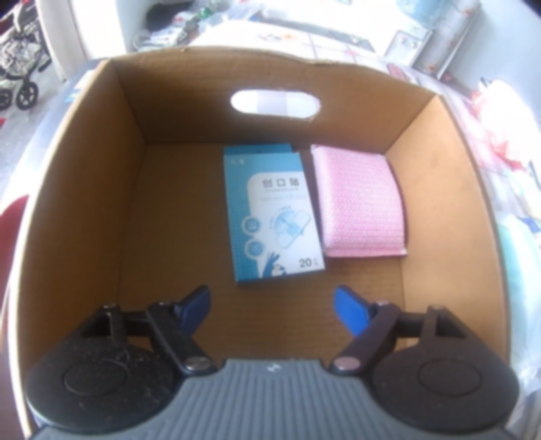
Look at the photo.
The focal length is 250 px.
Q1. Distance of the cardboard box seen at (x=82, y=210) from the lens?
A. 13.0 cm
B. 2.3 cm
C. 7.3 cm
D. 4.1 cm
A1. A.

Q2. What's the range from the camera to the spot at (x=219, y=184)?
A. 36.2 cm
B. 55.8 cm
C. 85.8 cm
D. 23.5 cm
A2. D.

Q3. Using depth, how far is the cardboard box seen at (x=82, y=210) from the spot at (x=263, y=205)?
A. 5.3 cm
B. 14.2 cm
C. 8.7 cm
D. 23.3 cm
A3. B.

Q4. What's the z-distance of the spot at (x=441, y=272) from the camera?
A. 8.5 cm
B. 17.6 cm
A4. B.

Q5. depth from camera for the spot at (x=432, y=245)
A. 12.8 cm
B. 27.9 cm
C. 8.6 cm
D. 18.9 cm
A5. D.

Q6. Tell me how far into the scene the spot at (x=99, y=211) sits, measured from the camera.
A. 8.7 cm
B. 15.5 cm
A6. B.

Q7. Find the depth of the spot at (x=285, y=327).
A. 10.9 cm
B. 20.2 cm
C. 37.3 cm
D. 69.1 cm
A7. B.

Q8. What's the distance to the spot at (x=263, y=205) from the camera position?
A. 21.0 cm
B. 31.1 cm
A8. A.

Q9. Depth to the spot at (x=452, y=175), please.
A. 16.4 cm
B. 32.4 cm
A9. A.

